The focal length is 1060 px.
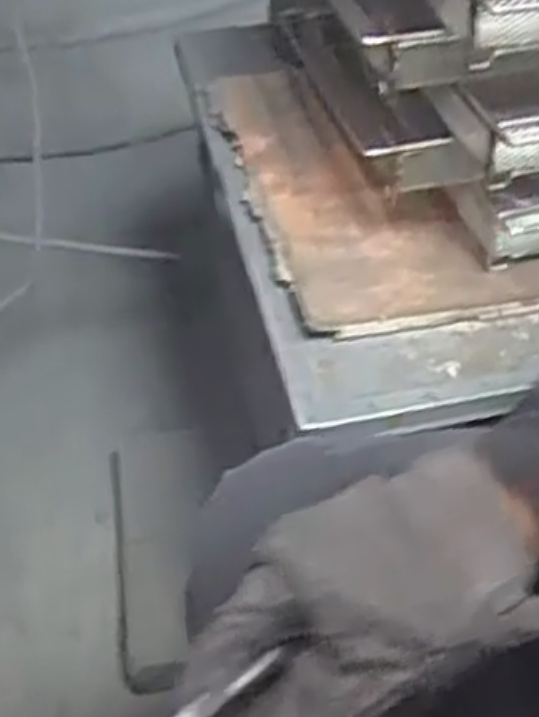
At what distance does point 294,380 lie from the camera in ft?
2.324

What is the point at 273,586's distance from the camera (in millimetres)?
378

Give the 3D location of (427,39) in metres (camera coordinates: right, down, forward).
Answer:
(0.103, -0.209, 0.675)

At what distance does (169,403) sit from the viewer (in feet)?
4.306

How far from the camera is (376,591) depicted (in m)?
0.371

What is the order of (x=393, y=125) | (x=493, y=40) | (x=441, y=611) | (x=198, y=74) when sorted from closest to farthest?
1. (x=441, y=611)
2. (x=493, y=40)
3. (x=393, y=125)
4. (x=198, y=74)

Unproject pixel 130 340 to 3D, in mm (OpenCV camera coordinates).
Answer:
(-166, -23, 1311)

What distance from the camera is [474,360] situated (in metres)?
0.721

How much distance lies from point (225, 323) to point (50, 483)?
10.85 inches

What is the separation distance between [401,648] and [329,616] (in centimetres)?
2.7

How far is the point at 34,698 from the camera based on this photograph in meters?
1.104

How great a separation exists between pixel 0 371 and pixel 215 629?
957 millimetres

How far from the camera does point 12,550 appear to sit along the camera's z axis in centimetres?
121.3

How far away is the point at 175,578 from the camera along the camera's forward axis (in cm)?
106.6

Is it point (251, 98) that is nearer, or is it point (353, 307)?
point (353, 307)

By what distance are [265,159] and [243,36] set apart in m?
0.273

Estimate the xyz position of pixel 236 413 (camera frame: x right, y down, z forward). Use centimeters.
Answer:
(-3.8, 6.6, 131.2)

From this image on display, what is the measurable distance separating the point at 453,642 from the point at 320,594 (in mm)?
50

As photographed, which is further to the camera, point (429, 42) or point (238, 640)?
point (429, 42)

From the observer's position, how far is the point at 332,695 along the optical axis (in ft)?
1.218

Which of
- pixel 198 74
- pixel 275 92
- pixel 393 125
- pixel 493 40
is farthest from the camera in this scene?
pixel 198 74

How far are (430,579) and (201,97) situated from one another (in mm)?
696

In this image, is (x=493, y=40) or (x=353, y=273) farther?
(x=353, y=273)
